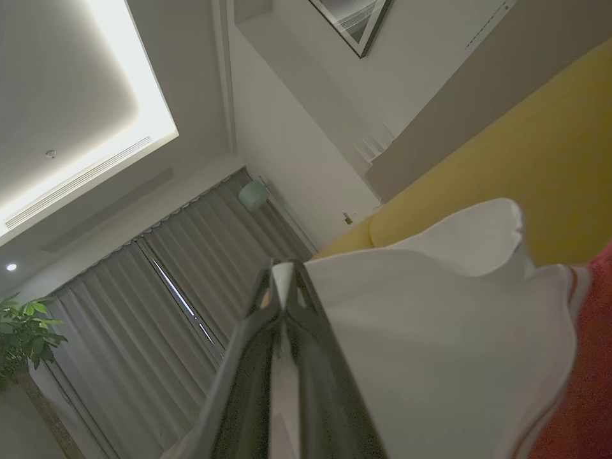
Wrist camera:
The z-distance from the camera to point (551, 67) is 0.830 m.
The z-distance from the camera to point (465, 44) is 1.223 m.
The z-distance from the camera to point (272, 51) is 1.937 m.
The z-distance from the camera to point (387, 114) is 1.765 m.
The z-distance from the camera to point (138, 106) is 2.473 m.
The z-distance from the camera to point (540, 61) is 0.842 m.
